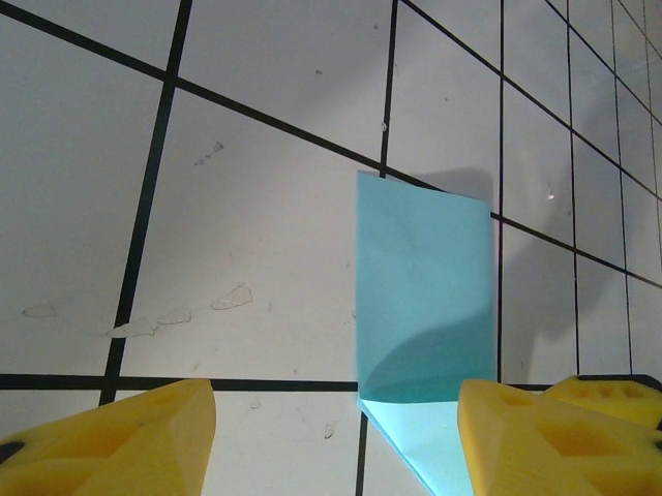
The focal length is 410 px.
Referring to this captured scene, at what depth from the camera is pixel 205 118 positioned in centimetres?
14.5

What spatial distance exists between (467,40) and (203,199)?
203mm

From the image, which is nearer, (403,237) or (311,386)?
(311,386)

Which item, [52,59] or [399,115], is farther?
[399,115]

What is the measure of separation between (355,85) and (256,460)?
16.2 centimetres

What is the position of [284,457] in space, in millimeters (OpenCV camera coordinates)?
(-16, 75, 148)

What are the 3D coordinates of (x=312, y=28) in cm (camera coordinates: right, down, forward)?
(-0.7, -9.8, 17.9)

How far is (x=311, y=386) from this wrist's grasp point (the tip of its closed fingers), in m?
0.068

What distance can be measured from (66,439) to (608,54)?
514 mm

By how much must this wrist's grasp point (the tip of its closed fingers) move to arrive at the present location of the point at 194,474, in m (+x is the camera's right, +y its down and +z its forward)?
(-0.029, 0.012, -0.011)

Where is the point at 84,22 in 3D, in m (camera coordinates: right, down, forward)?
(-0.075, -0.070, 0.125)

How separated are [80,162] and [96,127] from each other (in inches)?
0.49

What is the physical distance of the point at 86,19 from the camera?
12.5cm

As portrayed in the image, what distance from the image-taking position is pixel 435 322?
0.205 m

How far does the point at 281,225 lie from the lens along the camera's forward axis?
0.158 meters

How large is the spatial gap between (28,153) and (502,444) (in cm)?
13.6

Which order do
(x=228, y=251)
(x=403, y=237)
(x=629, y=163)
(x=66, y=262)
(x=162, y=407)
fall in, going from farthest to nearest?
(x=629, y=163) → (x=403, y=237) → (x=228, y=251) → (x=66, y=262) → (x=162, y=407)

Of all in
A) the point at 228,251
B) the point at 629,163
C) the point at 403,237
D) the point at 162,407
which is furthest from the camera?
the point at 629,163

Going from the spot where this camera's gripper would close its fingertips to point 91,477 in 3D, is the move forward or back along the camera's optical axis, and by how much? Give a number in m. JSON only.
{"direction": "back", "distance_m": 0.036}

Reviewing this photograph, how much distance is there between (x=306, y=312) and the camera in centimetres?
16.1

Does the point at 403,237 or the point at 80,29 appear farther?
the point at 403,237

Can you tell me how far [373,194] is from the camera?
0.621ft

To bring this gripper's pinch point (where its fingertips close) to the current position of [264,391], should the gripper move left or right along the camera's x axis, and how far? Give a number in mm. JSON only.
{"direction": "left", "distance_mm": 25}

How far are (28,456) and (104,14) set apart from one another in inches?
5.05

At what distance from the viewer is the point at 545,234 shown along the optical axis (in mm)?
283

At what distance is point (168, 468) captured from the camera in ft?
0.227

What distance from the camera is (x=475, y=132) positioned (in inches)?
9.64
